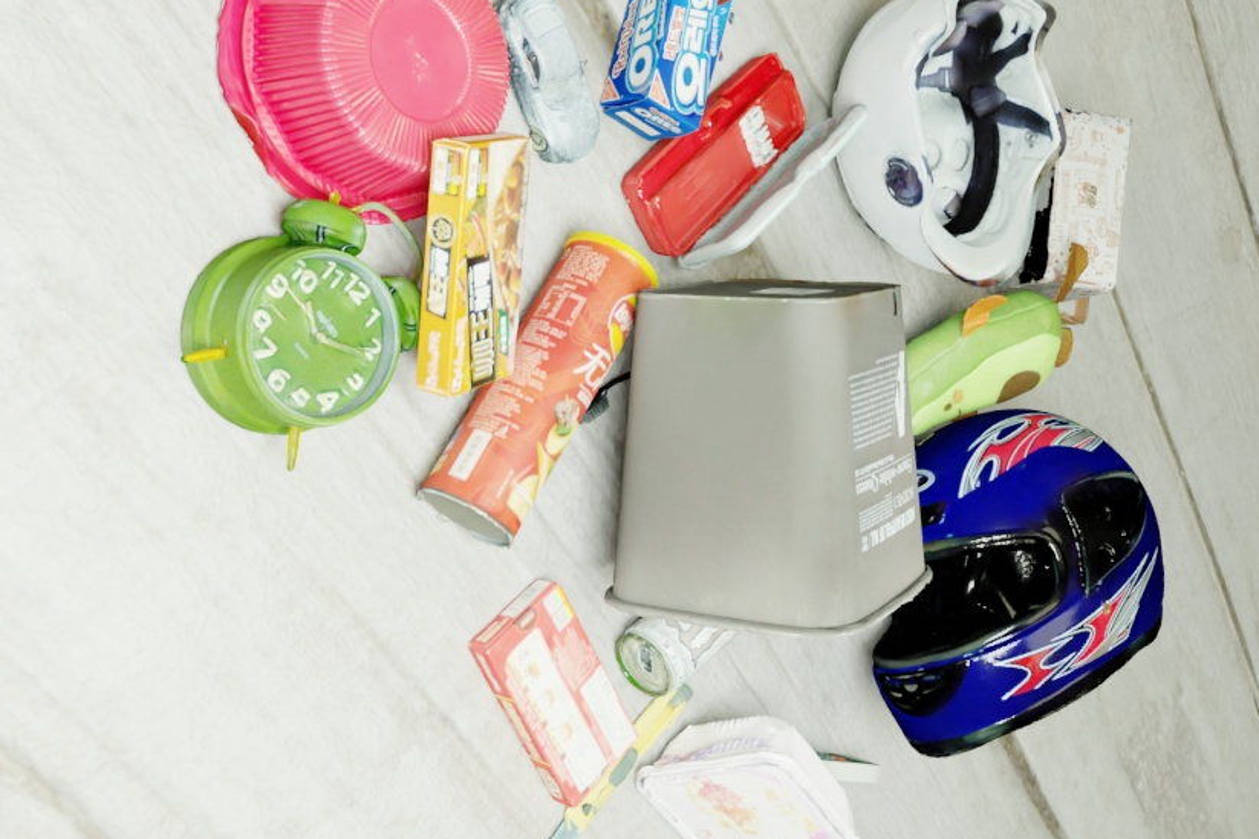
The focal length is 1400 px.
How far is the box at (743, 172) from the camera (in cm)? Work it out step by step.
Edge pixels: (799, 92), (647, 244)
Physical size parallel to the image plane ≈ 16.4 cm
Size in the image = √((799 - 647)² + (244 - 92)²) = 215 px
Depth = focal length · physical size / size in the image = 1400 · 16.4 / 215 = 106.8 cm
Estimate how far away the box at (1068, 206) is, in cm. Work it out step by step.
Edge pixels: (1122, 117), (1065, 322)
Physical size parallel to the image plane ≈ 21.9 cm
Size in the image = √((1122 - 1065)² + (322 - 117)²) = 213 px
Depth = focal length · physical size / size in the image = 1400 · 21.9 / 213 = 143.9 cm
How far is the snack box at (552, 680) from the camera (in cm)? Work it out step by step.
Edge pixels: (505, 605), (601, 779)
Physical size parallel to the image plane ≈ 14.0 cm
Size in the image = √((601 - 505)² + (779 - 605)²) = 199 px
Depth = focal length · physical size / size in the image = 1400 · 14.0 / 199 = 98.5 cm
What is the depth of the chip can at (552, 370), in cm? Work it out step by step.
Edge pixels: (631, 247), (460, 527)
Physical size parallel to the image plane ≈ 21.9 cm
Size in the image = √((631 - 460)² + (527 - 247)²) = 328 px
Depth = focal length · physical size / size in the image = 1400 · 21.9 / 328 = 93.5 cm
